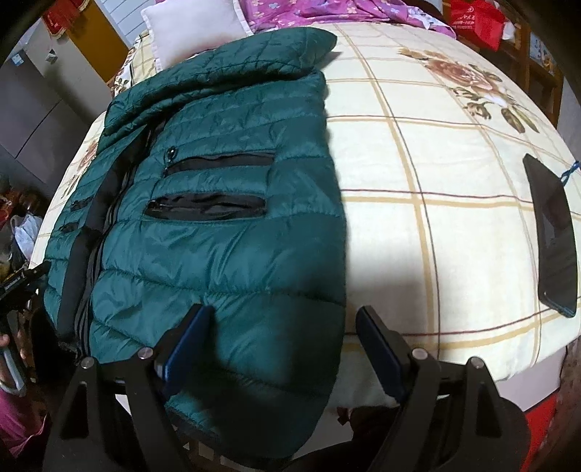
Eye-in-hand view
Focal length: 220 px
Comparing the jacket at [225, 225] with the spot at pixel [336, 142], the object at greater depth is the spot at pixel [336, 142].
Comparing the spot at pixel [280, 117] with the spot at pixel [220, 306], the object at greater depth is the spot at pixel [280, 117].
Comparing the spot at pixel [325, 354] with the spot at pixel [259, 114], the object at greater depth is the spot at pixel [259, 114].
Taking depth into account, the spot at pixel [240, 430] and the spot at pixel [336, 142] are 21 cm apart.
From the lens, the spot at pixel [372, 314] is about 10 cm away.
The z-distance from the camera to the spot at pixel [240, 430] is 7 cm.
